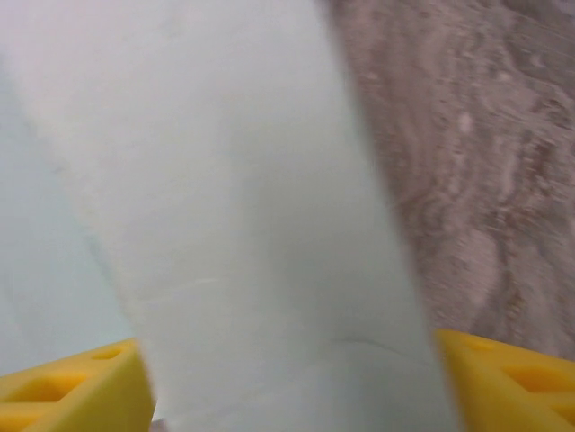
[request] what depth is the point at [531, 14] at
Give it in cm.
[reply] Approximately 51.0 cm
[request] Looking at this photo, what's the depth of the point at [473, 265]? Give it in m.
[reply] Approximately 0.291 m
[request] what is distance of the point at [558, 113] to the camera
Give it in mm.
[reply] Approximately 402 mm
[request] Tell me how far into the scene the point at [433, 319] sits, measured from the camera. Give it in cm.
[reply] Approximately 26.4 cm
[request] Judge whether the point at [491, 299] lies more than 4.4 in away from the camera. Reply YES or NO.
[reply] YES
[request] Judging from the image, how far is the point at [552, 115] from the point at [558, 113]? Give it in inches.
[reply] Approximately 0.4 in
